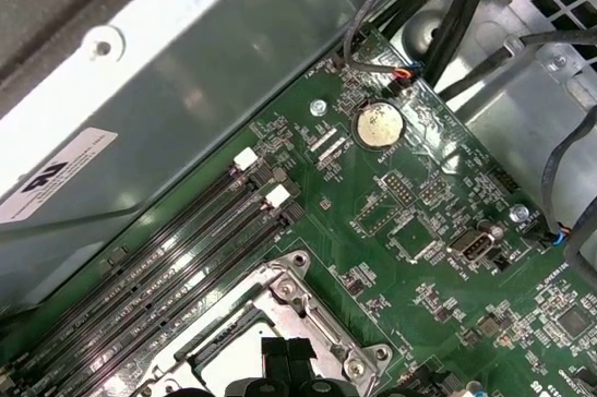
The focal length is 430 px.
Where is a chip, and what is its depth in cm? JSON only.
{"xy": [573, 322], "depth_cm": 18.9}
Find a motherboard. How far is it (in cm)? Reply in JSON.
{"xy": [353, 213], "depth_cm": 19.5}
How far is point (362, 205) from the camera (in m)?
0.195
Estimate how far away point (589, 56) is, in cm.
19.2
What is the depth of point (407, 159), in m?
0.194
